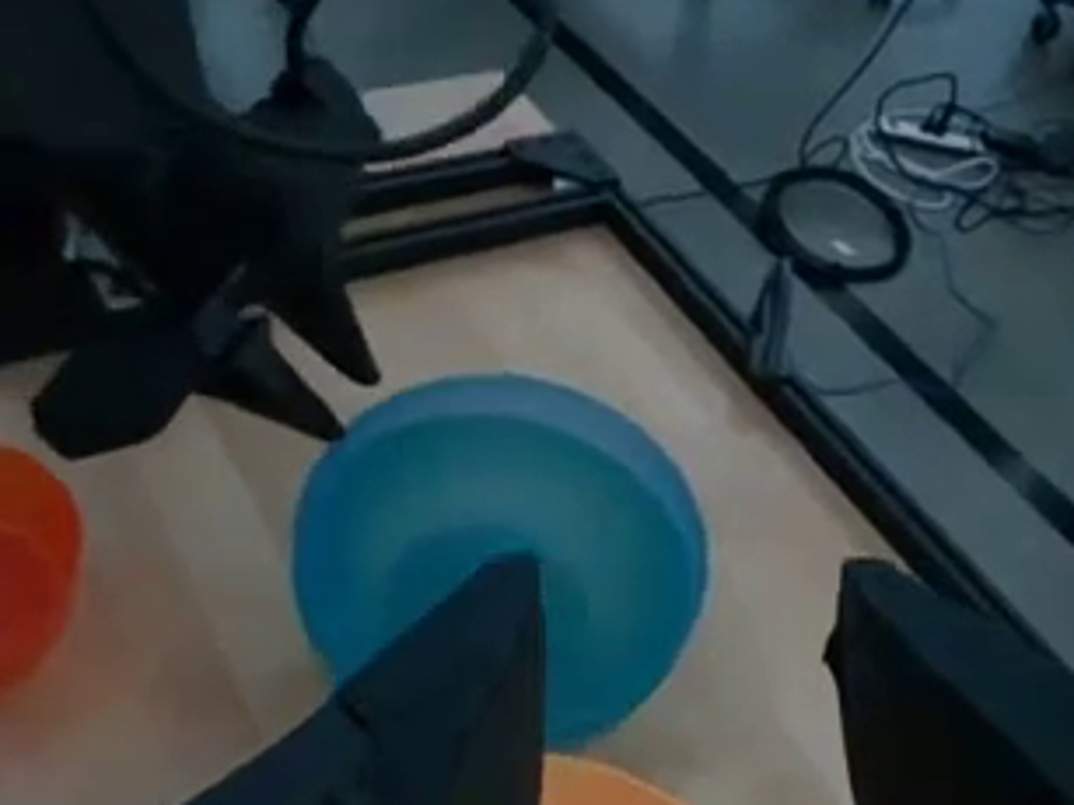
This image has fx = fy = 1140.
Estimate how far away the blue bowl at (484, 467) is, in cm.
47.7
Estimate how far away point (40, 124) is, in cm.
32.6
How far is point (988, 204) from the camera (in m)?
2.344
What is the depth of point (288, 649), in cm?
52.4
